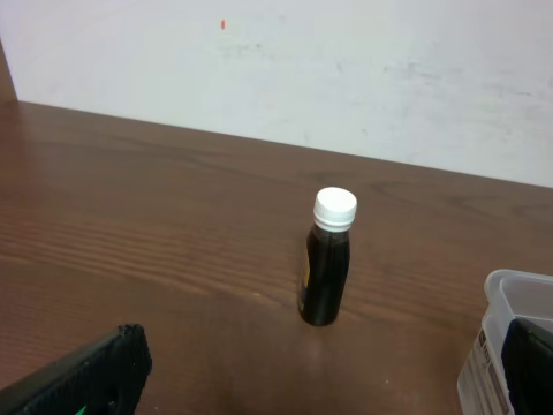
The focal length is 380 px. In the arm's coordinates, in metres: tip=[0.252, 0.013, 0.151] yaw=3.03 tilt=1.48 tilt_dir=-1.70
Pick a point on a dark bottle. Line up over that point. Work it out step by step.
Dark bottle: at (328, 243)
Going straight down, the gripper lands: below the picture
Offset right in the picture ≈ 0.022 m
Offset up in the picture ≈ 0.153 m
Picture right, in the arm's axes = (cos(yaw), sin(yaw)) = (cos(3.03), sin(3.03)) = (-0.994, 0.111)
Picture up, in the arm's axes = (-sin(yaw), cos(yaw)) = (-0.111, -0.994)
Move = offset right * picture right + offset up * picture up = 0.022 * (-0.994, 0.111) + 0.153 * (-0.111, -0.994) = (-0.039, -0.150) m
Target = tip + move = (0.252, 0.013) + (-0.039, -0.150) = (0.213, -0.137) m
Length of the move = sqrt((-0.039)^2 + (-0.150)^2) = 0.155 m
Lined up to begin with (within 0.02 m)? 0.155 >= 0.02, so no
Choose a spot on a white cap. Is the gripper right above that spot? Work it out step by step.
White cap: at (335, 202)
Going straight down, the gripper lands: below the picture
Offset right in the picture ≈ 0.022 m
Offset up in the picture ≈ 0.162 m
Picture right, in the arm's axes = (cos(yaw), sin(yaw)) = (cos(3.03), sin(3.03)) = (-0.994, 0.111)
Picture up, in the arm's axes = (-sin(yaw), cos(yaw)) = (-0.111, -0.994)
Move = offset right * picture right + offset up * picture up = 0.022 * (-0.994, 0.111) + 0.162 * (-0.111, -0.994) = (-0.040, -0.159) m
Target = tip + move = (0.252, 0.013) + (-0.040, -0.159) = (0.212, -0.146) m
Length of the move = sqrt((-0.040)^2 + (-0.159)^2) = 0.164 m
Lined up (within 0.02 m)? 0.164 >= 0.02, so no
